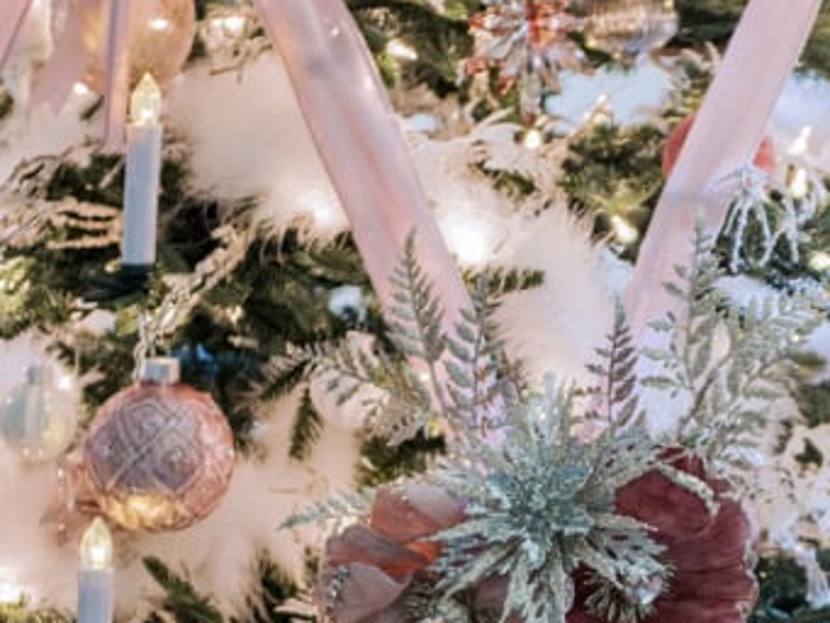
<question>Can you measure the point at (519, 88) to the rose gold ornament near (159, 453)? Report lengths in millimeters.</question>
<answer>298</answer>
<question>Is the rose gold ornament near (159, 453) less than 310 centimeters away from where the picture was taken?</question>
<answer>yes</answer>
